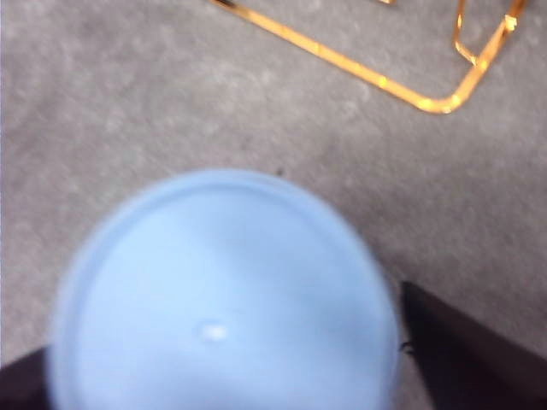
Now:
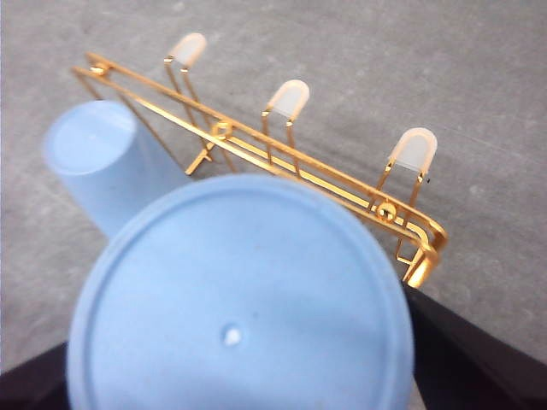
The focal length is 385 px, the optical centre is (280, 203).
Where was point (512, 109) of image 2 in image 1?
out of view
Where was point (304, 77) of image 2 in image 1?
out of view
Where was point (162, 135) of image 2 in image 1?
out of view
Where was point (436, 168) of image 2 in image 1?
out of view
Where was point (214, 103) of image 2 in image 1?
out of view
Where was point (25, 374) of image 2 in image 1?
on the gripper
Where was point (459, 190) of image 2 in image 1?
out of view
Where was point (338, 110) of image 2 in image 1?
out of view
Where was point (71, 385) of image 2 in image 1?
on the gripper
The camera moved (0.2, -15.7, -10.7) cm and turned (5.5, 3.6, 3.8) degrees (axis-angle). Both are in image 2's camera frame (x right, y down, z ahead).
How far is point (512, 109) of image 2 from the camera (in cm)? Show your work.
Match in image 1: out of view, so can't triangulate
Depth ≈ 36.6 cm
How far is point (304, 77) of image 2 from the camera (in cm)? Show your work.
Match in image 1: out of view, so can't triangulate
Depth ≈ 41.6 cm
